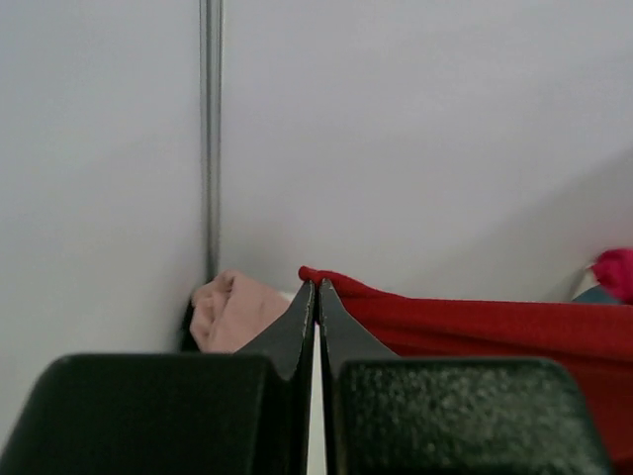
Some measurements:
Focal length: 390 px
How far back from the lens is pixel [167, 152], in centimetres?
58.3cm.
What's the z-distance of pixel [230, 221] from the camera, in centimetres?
86.4cm.
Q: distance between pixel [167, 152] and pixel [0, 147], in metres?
0.308m.
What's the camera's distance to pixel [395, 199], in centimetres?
81.9cm.
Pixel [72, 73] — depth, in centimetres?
34.8cm.
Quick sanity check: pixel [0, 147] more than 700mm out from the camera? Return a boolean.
False
